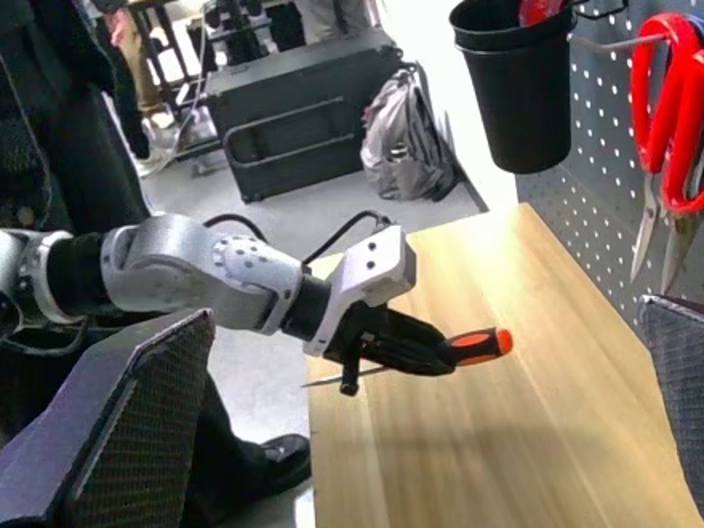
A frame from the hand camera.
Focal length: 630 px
Query: What is the depth value of the spot at (183, 424)?
Result: about 3.4 inches
Query: Report the depth value at the spot at (696, 95).
Result: about 10.2 inches
Query: Quick one: depth of the spot at (400, 500)?
Result: about 17.4 inches
Query: Let me know the depth of the spot at (404, 453).
Result: about 18.8 inches
Query: Measure the straight-line distance from the spot at (632, 437) to the spot at (696, 95).
Result: about 10.6 inches
Query: Am I right that the spot at (632, 437) is closer to the camera than the spot at (664, 138), or not?
Result: nope
Query: what depth is the spot at (31, 247) at
Result: about 17.9 inches
